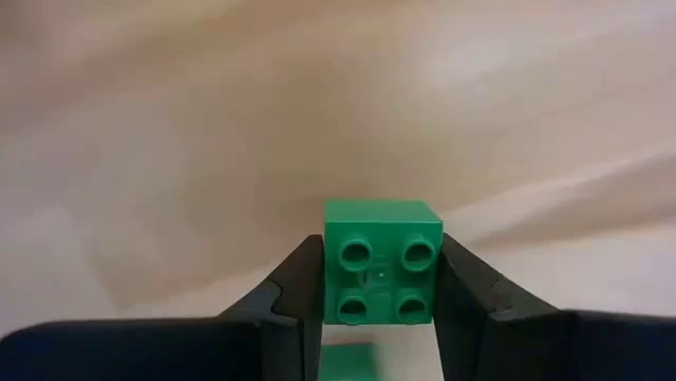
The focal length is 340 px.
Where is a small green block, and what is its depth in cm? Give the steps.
Location: (383, 233)
Opposite edges: (324, 262), (435, 262)
Span in pixels = 435 - 324 = 111 px
Physical span ≈ 2.9 cm
Distance from the camera = focal length · physical span / span in pixels = 340 · 2.9 / 111 = 8.9 cm
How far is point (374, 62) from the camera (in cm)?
11.7
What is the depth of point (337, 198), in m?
0.128
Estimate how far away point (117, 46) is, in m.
0.108
